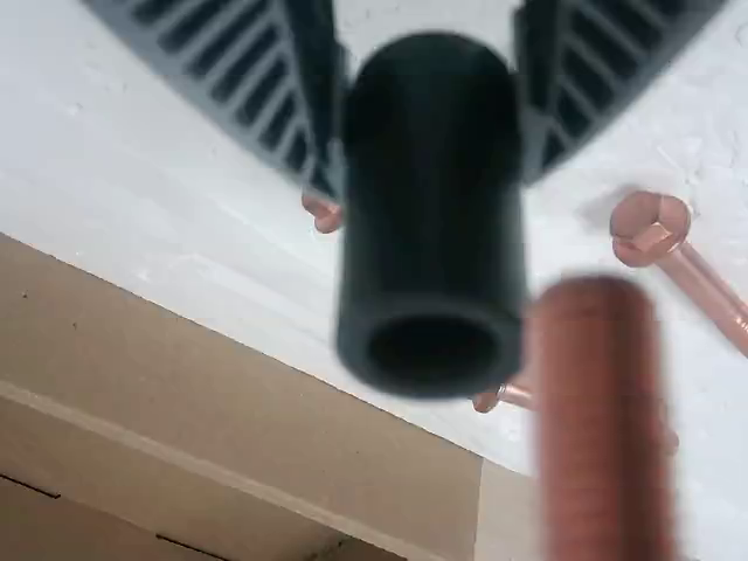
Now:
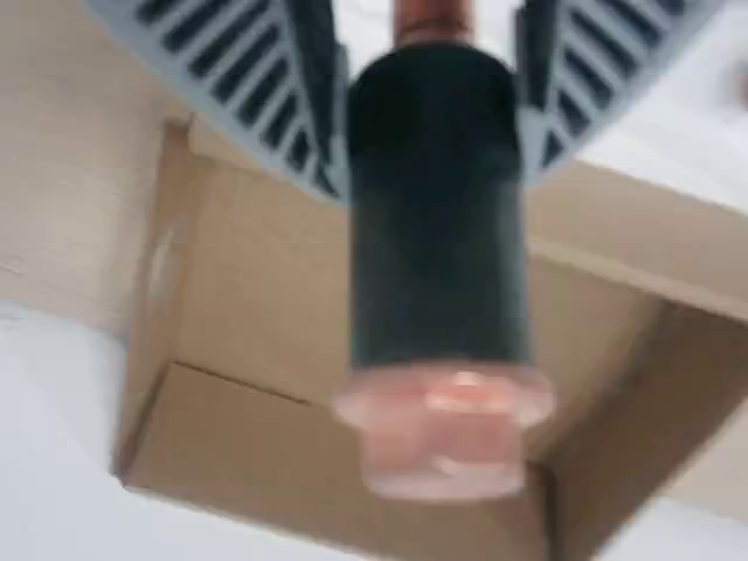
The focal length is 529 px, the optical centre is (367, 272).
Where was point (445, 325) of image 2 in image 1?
moved
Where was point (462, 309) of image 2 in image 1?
moved
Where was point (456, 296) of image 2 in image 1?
moved
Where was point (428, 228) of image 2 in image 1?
moved
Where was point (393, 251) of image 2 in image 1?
moved
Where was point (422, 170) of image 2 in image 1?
moved
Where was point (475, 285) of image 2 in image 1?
moved
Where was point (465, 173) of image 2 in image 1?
moved
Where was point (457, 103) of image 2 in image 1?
moved
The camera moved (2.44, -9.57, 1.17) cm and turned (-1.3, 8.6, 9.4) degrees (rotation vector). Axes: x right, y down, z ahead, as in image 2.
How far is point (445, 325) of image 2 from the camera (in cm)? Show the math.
In image 1: it moved, so can't triangulate
Depth ≈ 9.5 cm
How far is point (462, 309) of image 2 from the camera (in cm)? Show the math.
In image 1: it moved, so can't triangulate
Depth ≈ 9.7 cm
